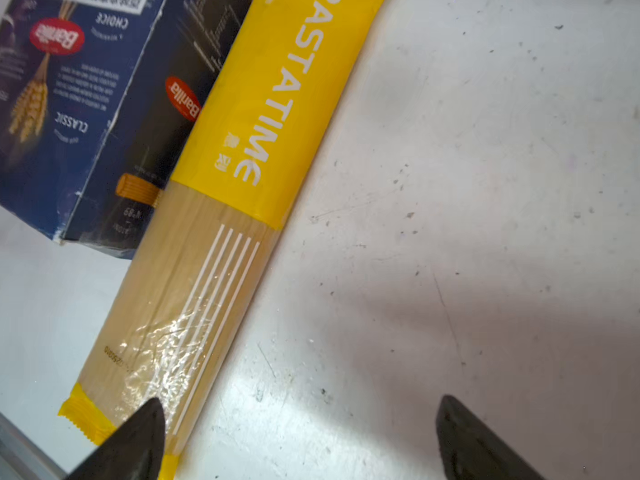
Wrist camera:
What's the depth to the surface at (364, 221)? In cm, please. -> Roughly 18.0 centimetres from the viewpoint.
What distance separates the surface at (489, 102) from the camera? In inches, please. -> It's roughly 7.0 inches from the lens.
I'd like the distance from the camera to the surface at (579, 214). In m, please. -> Depth: 0.158 metres.
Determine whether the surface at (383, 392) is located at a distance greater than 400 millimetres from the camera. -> no
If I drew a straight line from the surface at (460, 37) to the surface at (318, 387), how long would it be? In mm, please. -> Best guess: 208 millimetres.
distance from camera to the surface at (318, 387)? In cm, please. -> That's 16.8 centimetres.
